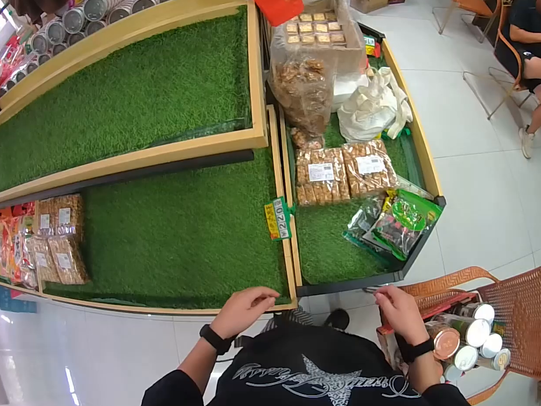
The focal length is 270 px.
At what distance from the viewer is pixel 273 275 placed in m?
0.791

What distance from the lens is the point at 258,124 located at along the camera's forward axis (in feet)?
1.374

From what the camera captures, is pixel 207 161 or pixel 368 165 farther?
pixel 368 165

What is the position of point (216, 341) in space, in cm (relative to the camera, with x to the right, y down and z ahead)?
(-9.9, 23.7, 41.1)

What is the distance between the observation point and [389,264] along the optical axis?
795mm

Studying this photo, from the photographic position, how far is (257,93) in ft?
1.390

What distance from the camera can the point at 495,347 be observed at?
0.526 meters

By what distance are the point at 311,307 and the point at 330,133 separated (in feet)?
2.951

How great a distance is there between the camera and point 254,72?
16.81 inches

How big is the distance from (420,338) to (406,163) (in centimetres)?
70.2

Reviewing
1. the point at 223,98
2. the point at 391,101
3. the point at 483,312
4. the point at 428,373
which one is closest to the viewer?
the point at 428,373

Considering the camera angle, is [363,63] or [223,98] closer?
[223,98]

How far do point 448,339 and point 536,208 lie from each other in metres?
1.625

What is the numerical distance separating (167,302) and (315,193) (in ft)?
1.969

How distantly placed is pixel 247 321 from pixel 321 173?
1.847ft

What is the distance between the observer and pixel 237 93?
1.547ft

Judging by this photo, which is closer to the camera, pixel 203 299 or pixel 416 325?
pixel 416 325

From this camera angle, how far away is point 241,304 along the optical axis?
444 mm

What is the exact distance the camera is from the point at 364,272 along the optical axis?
0.810m

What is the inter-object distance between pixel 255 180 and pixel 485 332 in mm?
856

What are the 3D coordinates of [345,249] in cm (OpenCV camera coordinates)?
(24.0, 15.3, 83.6)

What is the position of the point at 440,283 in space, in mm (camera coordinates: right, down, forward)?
(539, 272, 716)

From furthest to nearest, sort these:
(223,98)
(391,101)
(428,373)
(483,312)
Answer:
1. (391,101)
2. (483,312)
3. (223,98)
4. (428,373)
